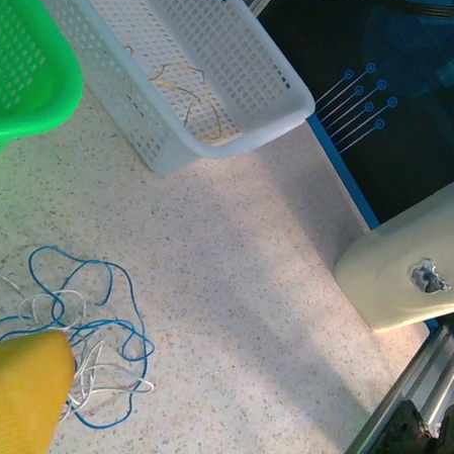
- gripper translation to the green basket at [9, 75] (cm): 21.9 left, 2.5 up, 27.5 forward
